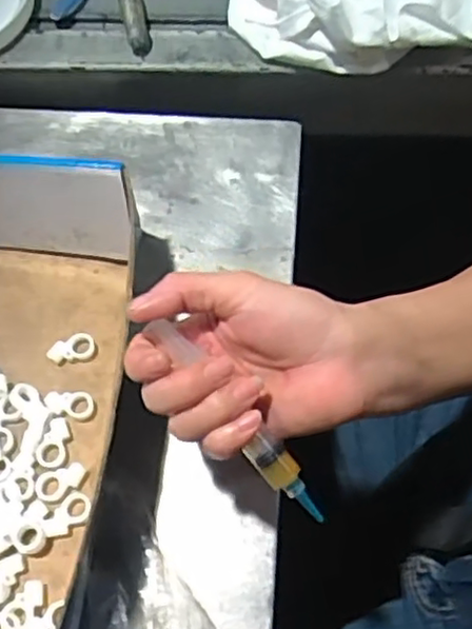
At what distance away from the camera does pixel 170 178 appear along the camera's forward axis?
0.543m

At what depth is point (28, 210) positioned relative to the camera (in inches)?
19.06

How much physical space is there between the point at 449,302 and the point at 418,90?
24.4 cm

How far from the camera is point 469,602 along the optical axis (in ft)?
1.548

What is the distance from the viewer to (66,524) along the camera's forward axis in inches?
16.58

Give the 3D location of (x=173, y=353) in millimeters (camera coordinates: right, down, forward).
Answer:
(-32, 20, 359)

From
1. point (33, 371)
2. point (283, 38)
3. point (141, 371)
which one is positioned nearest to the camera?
point (141, 371)

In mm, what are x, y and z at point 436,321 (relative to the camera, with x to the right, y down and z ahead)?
(104, 4, 368)

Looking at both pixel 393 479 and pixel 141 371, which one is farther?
pixel 393 479

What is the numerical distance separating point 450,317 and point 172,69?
1.018 feet

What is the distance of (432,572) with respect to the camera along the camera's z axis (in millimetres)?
509

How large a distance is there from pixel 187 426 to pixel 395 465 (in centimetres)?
28.5

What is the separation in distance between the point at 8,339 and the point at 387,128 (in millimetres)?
351

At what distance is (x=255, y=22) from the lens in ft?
1.794

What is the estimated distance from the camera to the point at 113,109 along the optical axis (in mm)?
573

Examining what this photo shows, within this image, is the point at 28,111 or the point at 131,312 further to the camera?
the point at 28,111

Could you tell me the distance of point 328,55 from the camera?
0.527m

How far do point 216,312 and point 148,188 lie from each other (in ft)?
0.715

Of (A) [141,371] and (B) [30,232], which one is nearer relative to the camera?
(A) [141,371]

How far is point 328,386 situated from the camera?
1.107ft

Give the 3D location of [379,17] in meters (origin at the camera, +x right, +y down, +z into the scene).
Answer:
(0.101, -0.209, 0.500)

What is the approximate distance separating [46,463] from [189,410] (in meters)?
0.146

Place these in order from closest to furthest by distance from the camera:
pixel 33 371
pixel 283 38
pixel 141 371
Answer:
pixel 141 371 < pixel 33 371 < pixel 283 38
